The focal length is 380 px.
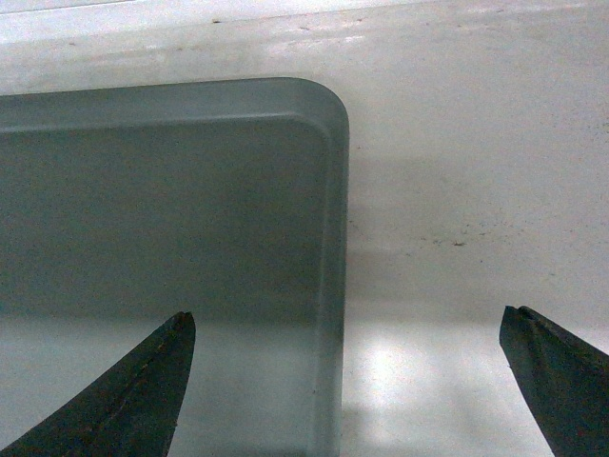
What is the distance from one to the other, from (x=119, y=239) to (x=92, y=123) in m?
0.081

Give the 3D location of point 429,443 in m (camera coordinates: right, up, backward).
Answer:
(0.033, -0.058, -0.107)

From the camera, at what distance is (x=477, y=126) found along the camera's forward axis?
0.168 m

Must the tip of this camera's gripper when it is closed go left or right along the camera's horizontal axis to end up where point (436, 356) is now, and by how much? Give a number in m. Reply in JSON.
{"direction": "right", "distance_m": 0.030}

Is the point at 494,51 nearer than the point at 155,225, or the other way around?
the point at 155,225

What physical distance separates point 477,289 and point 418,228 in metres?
0.031

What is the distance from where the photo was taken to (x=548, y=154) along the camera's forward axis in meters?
0.155

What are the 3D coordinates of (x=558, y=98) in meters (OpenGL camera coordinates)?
(0.111, 0.062, -0.170)

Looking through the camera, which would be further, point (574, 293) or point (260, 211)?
point (260, 211)

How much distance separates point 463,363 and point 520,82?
5.42 inches

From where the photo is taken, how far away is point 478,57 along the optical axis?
191 millimetres

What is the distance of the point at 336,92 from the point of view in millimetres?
194

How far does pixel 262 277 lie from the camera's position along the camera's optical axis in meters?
0.135

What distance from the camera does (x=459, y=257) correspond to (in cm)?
13.6

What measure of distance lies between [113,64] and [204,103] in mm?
97

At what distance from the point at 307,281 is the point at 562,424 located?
8.1 cm

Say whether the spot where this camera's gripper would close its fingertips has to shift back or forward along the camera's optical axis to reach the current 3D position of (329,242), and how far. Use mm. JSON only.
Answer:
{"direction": "forward", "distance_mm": 39}

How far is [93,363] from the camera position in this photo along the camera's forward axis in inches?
5.05

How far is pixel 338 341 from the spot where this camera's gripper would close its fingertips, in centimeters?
3.4

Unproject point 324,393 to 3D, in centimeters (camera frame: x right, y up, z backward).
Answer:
(0.5, -5.3, -12.7)

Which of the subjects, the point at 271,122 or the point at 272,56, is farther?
the point at 272,56

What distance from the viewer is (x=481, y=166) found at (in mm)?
156

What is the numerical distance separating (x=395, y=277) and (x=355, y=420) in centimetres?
4.9

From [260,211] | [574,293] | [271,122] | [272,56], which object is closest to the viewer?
[574,293]

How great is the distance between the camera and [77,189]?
18.0cm

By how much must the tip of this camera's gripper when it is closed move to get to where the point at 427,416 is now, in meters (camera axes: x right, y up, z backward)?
(0.025, -0.030, -0.009)

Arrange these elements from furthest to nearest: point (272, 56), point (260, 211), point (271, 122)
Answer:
point (272, 56) > point (271, 122) > point (260, 211)
